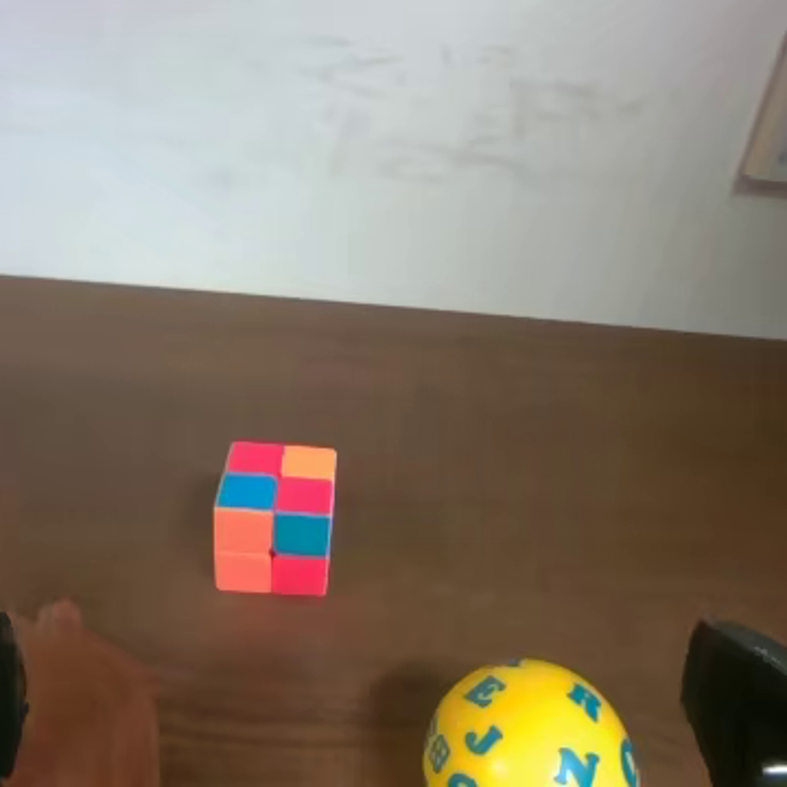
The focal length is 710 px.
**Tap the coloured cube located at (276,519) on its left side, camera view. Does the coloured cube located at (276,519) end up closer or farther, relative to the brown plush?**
Farther

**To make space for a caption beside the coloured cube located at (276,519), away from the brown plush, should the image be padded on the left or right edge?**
Right

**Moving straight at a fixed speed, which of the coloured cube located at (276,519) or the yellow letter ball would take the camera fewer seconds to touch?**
The yellow letter ball

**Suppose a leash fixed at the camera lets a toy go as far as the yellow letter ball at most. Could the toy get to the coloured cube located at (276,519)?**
No

